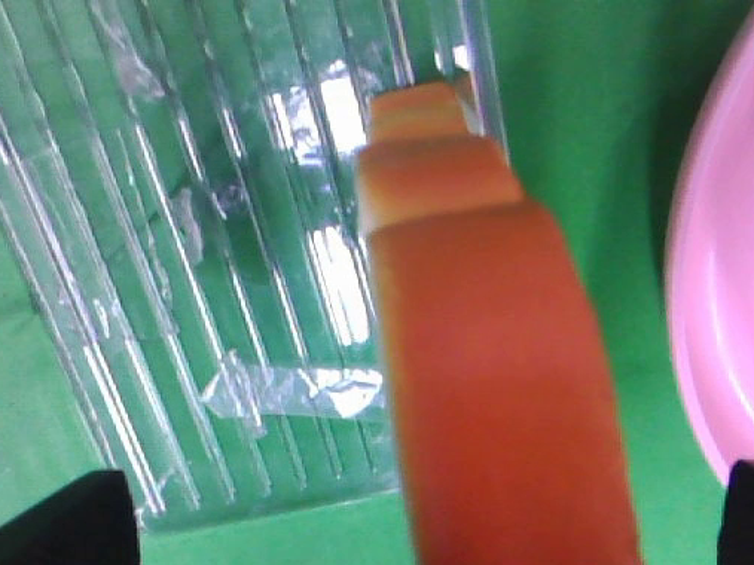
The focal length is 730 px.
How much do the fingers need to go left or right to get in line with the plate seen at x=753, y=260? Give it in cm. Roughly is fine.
right by 8
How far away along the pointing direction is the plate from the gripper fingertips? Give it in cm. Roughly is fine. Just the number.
8
